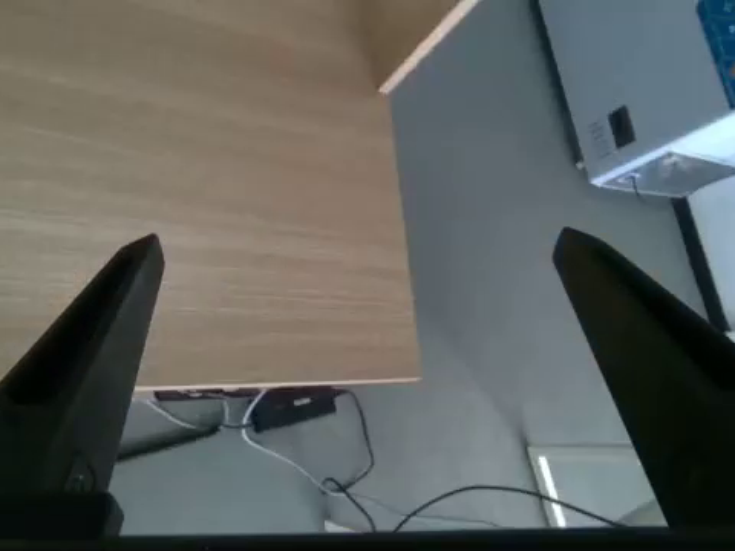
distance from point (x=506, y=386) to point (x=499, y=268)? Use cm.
I get 38.4 cm.
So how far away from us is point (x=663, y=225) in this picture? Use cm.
227.8 cm from the camera.
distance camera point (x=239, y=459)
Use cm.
Close to 111.7 cm.
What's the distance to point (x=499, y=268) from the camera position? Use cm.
Looks like 169.1 cm.
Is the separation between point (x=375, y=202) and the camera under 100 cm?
yep
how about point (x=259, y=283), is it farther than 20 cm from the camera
yep
